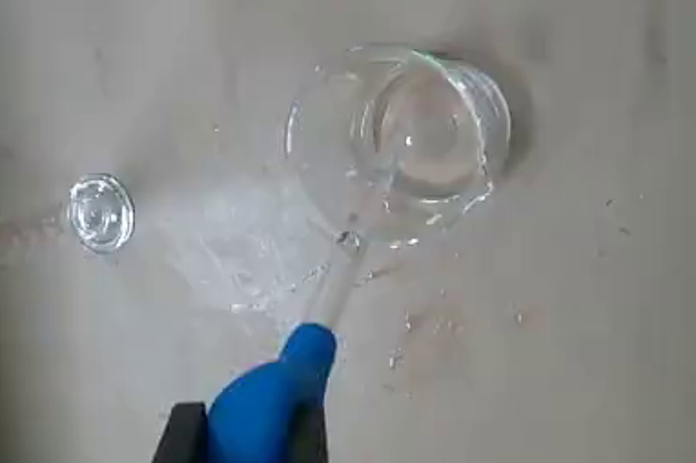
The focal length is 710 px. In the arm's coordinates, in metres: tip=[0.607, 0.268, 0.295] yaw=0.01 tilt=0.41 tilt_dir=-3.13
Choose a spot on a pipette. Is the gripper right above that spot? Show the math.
Pipette: at (257, 443)
Where the gripper would land: (471, 227)
Offset right in the picture ≈ 0.009 m, after correcting for the viewing angle (in raw pixels, the point is left of the landing spot)
Offset up in the picture ≈ 0.007 m, after correcting for the viewing angle (in raw pixels, the point is below the landing spot)
Picture right, in the arm's axes = (cos(yaw), sin(yaw)) = (cos(0.01), sin(0.01)) = (1.000, 0.010)
Picture up, in the arm's axes = (-sin(yaw), cos(yaw)) = (-0.010, 1.000)
Move = offset right × picture right + offset up × picture up = 0.009 × (1.000, 0.010) + 0.007 × (-0.010, 1.000) = (0.009, 0.007) m
Goal = tip + move = (0.607, 0.268) + (0.009, 0.007) = (0.616, 0.275) m
Length of the move = √(0.009² + 0.007²) = 0.011 m
Lined up (within 0.02 m)? 0.011 < 0.02, so yes
